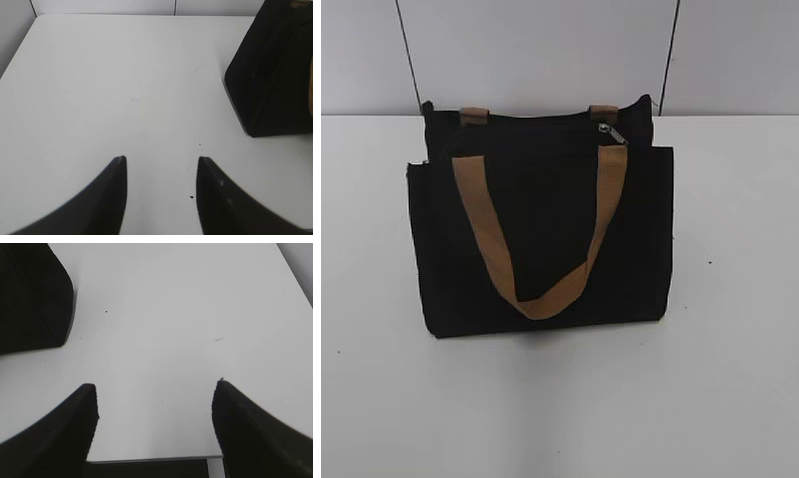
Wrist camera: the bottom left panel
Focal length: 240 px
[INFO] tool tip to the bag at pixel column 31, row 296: 31 cm.
